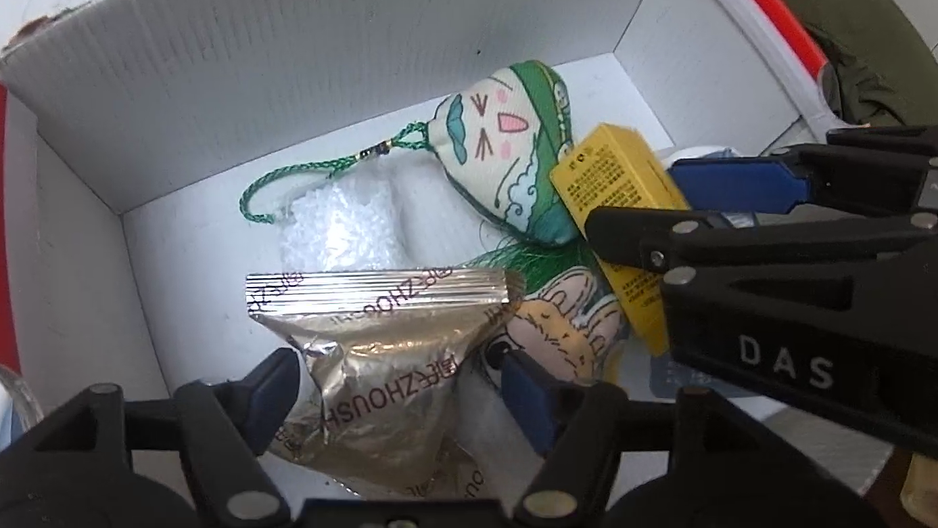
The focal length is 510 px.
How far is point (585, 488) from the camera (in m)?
0.063
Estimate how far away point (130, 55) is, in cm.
13.7
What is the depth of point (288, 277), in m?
0.167
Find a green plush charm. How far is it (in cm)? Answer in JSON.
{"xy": [510, 154], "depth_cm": 18.4}
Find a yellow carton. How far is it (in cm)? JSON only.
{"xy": [615, 187], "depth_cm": 16.2}
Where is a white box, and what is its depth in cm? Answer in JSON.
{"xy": [77, 269], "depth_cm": 14.3}
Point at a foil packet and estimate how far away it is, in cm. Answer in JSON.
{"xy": [378, 357], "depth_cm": 14.7}
